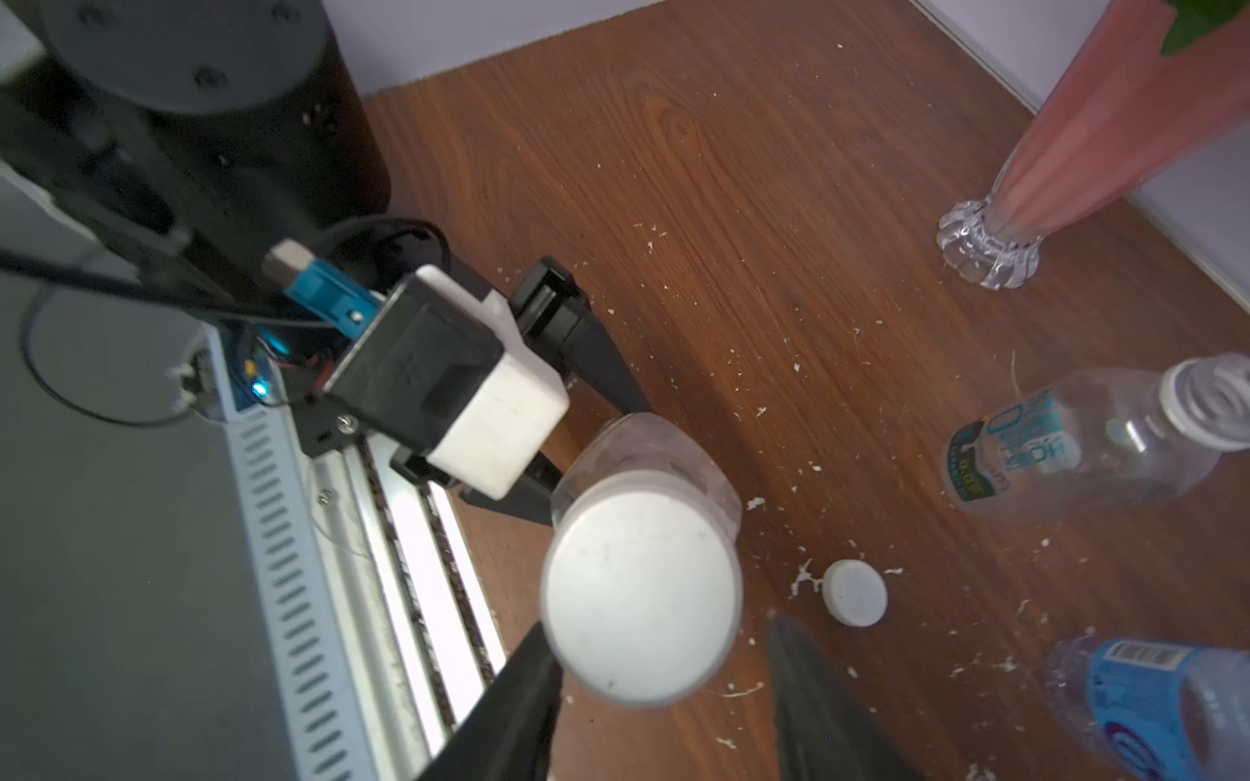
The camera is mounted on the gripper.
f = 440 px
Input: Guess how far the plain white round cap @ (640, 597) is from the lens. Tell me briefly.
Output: 3.1 in or so.
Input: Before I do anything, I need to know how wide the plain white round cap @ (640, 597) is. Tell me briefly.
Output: My estimate is 1.4 in.
